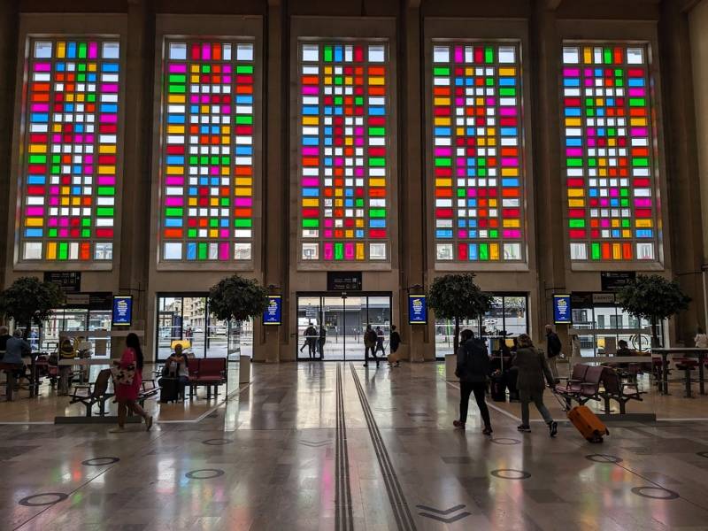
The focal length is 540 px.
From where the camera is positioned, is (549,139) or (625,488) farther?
(549,139)

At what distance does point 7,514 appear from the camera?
473 cm

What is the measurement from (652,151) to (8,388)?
2756 cm

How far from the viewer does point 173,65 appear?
25844mm

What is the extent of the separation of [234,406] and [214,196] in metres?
16.0

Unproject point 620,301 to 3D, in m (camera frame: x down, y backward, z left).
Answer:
(1.30, -19.59, -9.66)

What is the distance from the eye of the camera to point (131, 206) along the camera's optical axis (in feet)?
78.8

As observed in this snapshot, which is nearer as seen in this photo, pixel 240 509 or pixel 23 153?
pixel 240 509

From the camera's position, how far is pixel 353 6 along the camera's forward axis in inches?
1031

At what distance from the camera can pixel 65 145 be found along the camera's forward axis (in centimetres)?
2511

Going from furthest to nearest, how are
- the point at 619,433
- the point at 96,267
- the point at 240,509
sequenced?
the point at 96,267
the point at 619,433
the point at 240,509

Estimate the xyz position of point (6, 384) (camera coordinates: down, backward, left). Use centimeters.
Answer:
(283, -1287, 826)

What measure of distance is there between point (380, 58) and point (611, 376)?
2103 cm

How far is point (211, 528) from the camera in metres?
4.40

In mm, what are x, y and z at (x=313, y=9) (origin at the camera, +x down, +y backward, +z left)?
(-12356, -26109, 1942)

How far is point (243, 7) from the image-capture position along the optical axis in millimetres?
25844

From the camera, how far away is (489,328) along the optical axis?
83.0 ft

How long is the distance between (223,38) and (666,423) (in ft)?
80.1

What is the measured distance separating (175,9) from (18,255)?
534 inches

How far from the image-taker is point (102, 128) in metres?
25.3

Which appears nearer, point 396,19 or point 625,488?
point 625,488

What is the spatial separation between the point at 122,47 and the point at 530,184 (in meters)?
20.3

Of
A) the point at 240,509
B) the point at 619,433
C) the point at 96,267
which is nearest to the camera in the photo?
the point at 240,509
